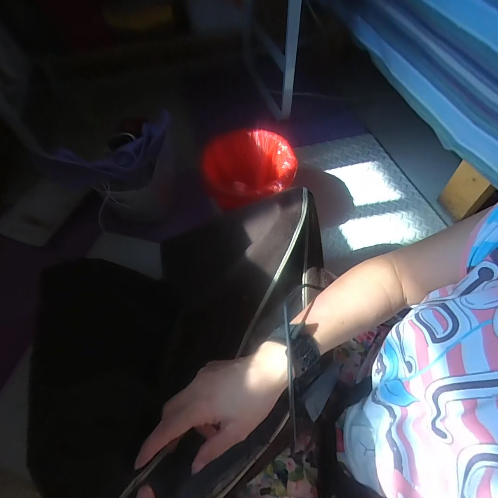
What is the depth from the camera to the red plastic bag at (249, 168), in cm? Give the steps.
Edges: (204, 181), (293, 149)
Real size across the view: about 22.7 cm
Size in the image = sqrt((293 - 204)^2 + (181 - 149)^2) = 95 px
Focal length: about 300 px
Depth = focal length * real size / size in the image = 300 * 22.7 / 95 = 71.7 cm
